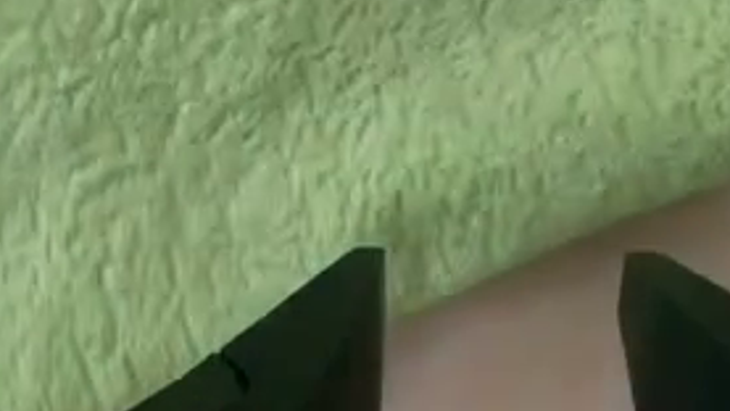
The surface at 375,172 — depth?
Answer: About 5.8 inches
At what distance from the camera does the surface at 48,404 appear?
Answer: About 6.4 inches
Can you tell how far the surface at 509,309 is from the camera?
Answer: About 6.2 inches
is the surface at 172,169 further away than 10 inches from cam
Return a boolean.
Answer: False
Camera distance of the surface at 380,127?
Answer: About 5.8 inches
